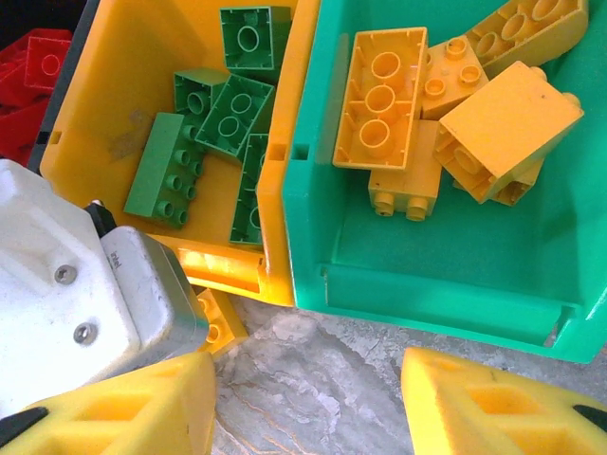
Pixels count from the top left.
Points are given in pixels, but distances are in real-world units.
Distance, the point at (x=106, y=308) to the point at (x=267, y=422)?

133 millimetres

Let me know how far beyond the point at (x=52, y=424) the point at (x=18, y=375) sits along the viewing direction.

34 millimetres

Figure out whether the point at (x=106, y=308) or the point at (x=589, y=295) is nearer the camera.

the point at (x=106, y=308)

Going by depth from the camera, is the point at (x=32, y=320) the nearer one relative to the point at (x=267, y=422)? Write 1 for yes and 0 for no.

1

Checking: how far is the point at (x=364, y=331) from my camera right now?

194 millimetres

distance the point at (x=589, y=295) and the point at (x=32, y=320)

176 millimetres

